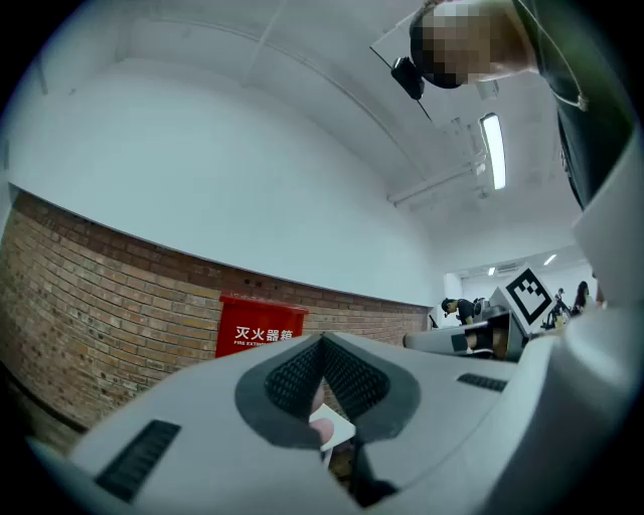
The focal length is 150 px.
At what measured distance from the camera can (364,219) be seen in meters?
1.522

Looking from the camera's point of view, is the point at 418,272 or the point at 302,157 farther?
the point at 418,272

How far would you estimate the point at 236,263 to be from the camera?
751 millimetres

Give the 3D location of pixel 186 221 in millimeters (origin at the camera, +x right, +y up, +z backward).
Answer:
(-692, 184, -617)

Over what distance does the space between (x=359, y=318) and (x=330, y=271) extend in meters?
0.638

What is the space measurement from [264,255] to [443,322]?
365.1 centimetres

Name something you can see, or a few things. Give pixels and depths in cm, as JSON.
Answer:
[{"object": "red box", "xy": [258, 328], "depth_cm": 51.0}]

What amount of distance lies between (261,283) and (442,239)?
3.732m

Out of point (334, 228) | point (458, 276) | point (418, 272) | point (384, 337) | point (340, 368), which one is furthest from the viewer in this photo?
point (458, 276)

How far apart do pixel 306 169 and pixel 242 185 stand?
581mm

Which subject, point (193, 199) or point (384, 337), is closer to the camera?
point (193, 199)

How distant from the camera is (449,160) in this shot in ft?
5.329

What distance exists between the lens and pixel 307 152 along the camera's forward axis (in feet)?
3.972

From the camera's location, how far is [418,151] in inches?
64.27

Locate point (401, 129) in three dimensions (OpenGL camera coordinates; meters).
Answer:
(0.988, 1.585, -1.409)

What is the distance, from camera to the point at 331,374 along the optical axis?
0.091 m

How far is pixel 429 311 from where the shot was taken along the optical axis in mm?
2609

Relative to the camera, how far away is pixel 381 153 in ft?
5.438
